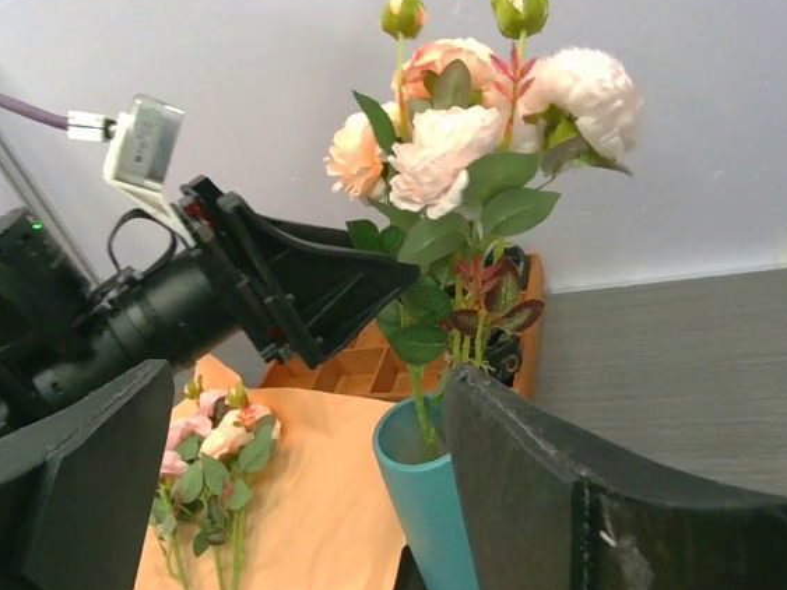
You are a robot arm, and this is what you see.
| fingertip closer (the bouquet at x=489, y=119 or the vase at x=420, y=481) | the bouquet |
